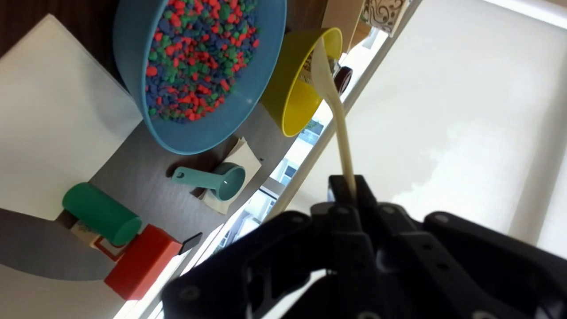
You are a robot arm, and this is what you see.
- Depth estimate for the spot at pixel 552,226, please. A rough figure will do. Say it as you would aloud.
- One hundred six centimetres.
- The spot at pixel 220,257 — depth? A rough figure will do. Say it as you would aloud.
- Ten centimetres.
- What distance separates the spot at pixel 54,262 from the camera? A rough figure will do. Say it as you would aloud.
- Thirty-one centimetres.
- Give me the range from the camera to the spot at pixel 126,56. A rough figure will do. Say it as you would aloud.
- Twenty-two centimetres.
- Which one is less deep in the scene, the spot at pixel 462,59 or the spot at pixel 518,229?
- The spot at pixel 518,229.
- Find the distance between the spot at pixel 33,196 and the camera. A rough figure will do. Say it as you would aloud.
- Twenty-five centimetres.
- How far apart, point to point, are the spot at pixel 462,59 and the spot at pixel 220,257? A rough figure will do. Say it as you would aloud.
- One hundred forty centimetres.
